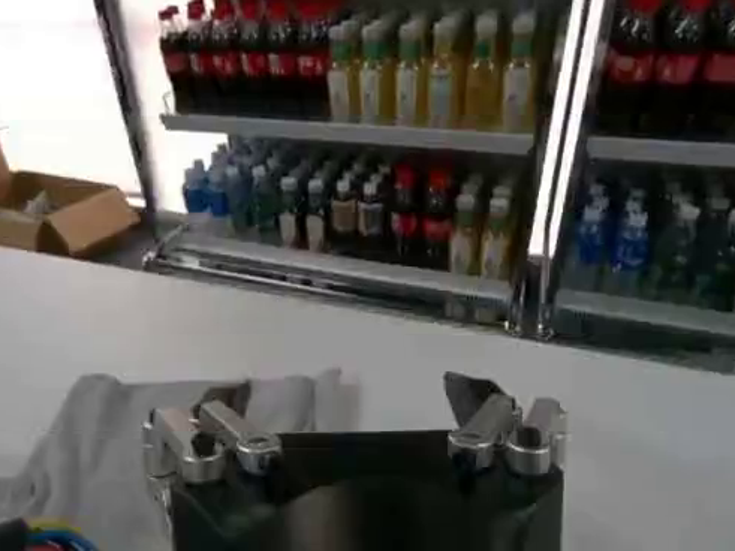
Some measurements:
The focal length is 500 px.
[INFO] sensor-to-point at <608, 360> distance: 13.0 in
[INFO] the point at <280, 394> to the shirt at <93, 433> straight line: 4.4 in
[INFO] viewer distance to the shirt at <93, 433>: 10.9 in
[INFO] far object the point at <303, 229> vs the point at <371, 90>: the point at <303, 229>
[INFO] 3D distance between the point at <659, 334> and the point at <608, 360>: 32.3 in
